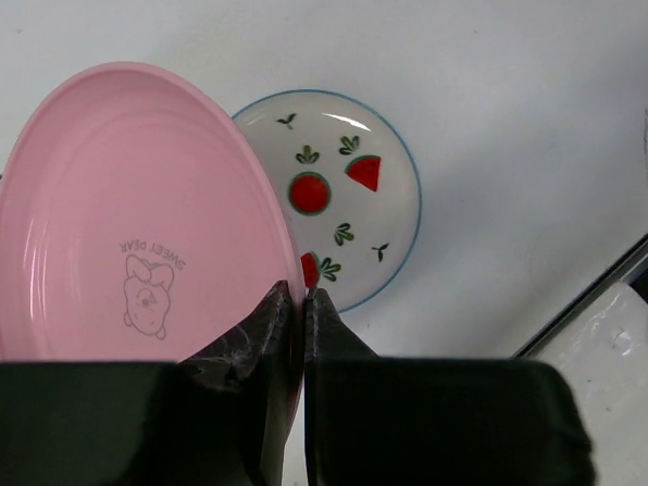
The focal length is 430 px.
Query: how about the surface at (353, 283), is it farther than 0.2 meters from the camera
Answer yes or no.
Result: Yes.
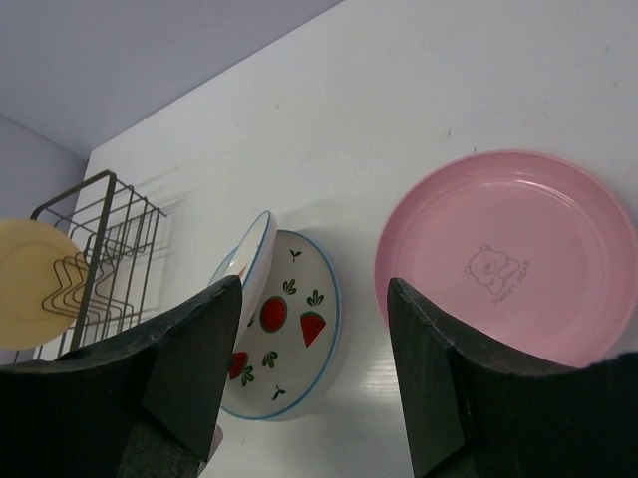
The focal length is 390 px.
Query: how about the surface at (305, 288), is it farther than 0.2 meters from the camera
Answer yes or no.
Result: Yes.
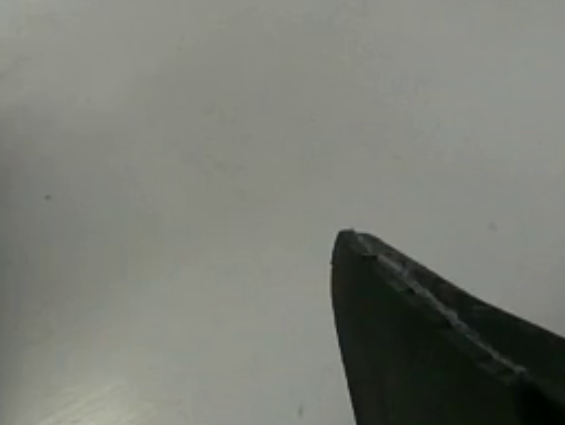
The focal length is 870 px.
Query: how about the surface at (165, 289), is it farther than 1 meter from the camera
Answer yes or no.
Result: No.
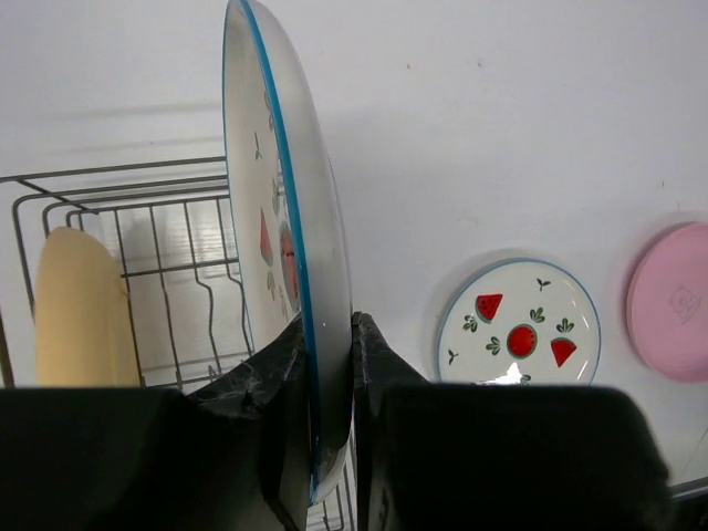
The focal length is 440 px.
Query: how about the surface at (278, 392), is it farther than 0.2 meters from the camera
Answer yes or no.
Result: No.
